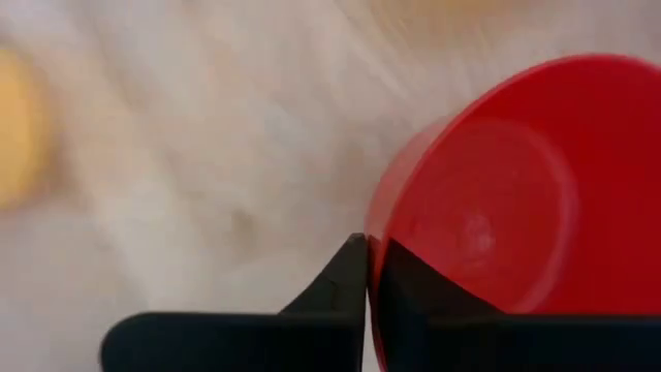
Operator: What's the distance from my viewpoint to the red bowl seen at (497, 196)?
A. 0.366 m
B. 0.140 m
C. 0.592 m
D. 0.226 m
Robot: B
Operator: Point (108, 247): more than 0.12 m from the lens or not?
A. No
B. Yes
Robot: B
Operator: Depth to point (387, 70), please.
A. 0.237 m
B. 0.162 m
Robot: B
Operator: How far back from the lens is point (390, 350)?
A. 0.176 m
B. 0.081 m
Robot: B
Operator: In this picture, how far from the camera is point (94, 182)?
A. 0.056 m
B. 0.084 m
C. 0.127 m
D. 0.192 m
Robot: D
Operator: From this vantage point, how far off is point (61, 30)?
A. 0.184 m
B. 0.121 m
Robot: A
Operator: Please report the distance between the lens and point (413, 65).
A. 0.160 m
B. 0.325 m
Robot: A
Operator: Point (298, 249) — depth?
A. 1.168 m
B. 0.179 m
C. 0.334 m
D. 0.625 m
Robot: B
